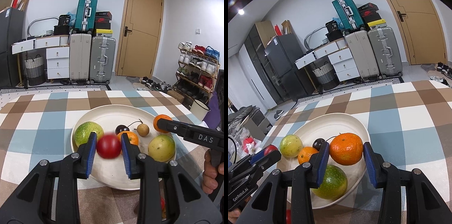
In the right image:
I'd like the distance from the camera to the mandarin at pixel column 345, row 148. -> 0.10m
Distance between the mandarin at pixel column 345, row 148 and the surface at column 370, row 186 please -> 0.07m
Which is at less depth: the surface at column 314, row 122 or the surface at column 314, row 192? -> the surface at column 314, row 192
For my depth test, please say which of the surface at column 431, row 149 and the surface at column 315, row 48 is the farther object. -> the surface at column 315, row 48
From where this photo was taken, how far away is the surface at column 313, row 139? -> 0.23m
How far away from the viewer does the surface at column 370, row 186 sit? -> 0.11m
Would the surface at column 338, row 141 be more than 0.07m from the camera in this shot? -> yes
